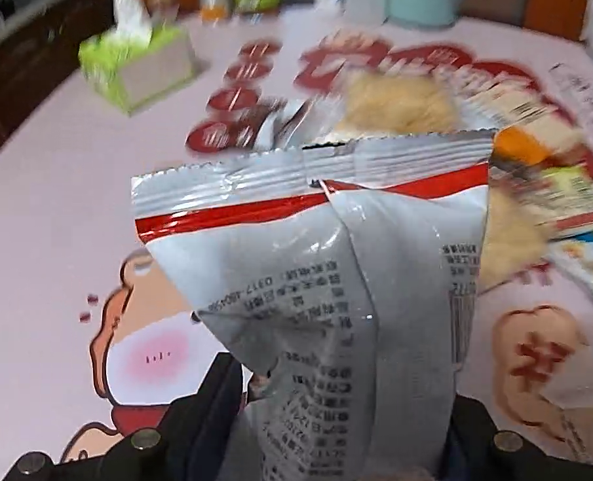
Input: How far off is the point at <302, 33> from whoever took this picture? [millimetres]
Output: Estimated at 524 millimetres.
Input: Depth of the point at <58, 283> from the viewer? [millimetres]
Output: It's 265 millimetres away.
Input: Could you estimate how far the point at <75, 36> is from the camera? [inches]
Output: About 52.2 inches from the camera.
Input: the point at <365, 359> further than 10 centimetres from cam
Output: No
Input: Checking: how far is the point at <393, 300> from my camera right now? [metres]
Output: Roughly 0.077 metres from the viewpoint.
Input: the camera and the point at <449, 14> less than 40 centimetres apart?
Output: No
